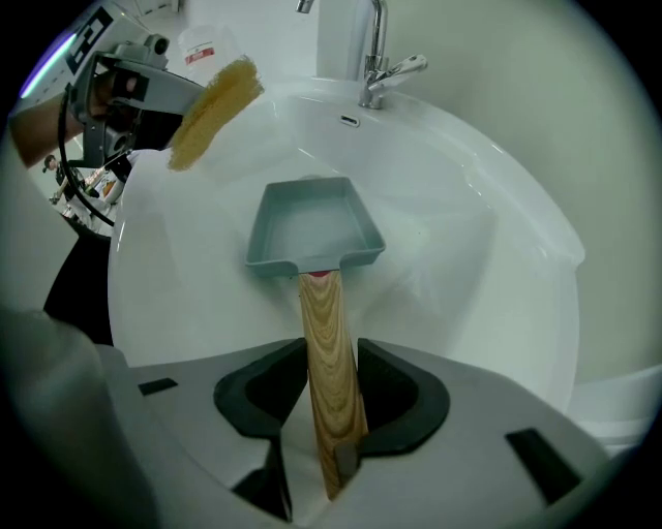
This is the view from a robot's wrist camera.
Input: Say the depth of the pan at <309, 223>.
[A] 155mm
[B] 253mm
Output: B
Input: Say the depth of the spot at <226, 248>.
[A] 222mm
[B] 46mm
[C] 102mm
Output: A
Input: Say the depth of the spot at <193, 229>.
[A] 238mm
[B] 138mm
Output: A
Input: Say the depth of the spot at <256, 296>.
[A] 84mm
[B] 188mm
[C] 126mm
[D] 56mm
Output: B
